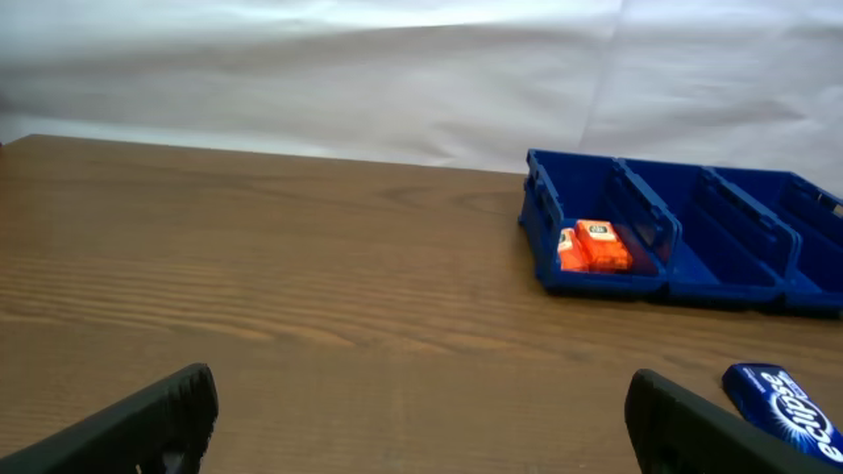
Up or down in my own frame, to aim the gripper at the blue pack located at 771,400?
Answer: down
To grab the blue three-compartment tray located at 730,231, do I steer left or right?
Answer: right
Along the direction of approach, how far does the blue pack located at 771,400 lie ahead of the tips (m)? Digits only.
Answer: 0.143
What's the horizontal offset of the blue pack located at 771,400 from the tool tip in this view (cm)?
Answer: right 22.4
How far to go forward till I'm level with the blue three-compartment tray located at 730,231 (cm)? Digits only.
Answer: 32.4
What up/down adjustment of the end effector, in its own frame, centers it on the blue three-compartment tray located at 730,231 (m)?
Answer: down 0.106
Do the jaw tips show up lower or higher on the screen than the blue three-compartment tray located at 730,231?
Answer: lower
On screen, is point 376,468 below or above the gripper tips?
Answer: below
